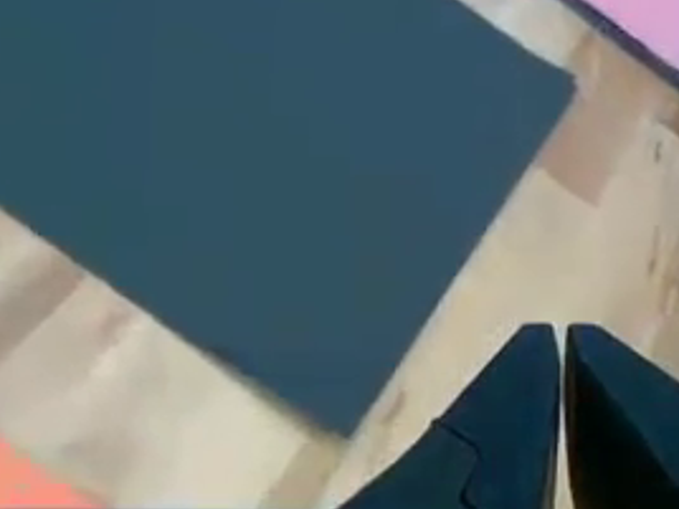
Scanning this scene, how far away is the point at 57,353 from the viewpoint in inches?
11.44

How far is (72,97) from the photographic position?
33.8 centimetres

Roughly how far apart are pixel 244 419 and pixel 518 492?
243 mm

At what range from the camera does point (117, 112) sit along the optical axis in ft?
1.116

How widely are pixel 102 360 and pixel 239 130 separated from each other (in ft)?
0.365

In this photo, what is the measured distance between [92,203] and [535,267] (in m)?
0.182

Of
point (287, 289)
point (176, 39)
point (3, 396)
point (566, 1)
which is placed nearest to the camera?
point (3, 396)

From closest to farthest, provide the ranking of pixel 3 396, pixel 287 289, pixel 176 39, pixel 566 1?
pixel 3 396 < pixel 287 289 < pixel 176 39 < pixel 566 1

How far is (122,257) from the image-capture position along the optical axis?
12.29 inches

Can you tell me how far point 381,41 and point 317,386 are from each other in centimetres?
17.8

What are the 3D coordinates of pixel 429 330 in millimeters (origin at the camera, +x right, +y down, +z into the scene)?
(37, 31, 331)

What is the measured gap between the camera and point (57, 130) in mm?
330

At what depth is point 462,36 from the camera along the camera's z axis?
0.414 m

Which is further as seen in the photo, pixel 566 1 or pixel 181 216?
pixel 566 1

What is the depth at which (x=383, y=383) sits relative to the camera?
31.4cm

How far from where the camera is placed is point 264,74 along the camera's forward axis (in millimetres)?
369

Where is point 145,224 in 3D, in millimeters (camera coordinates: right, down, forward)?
(-70, -12, 321)

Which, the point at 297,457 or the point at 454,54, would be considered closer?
the point at 297,457

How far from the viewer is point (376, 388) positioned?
1.027ft

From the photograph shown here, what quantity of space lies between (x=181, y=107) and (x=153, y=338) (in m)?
0.101

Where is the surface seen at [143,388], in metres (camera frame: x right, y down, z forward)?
(-0.064, 0.045, 0.292)

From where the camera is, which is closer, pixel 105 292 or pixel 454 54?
pixel 105 292

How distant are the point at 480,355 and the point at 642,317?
0.088 metres
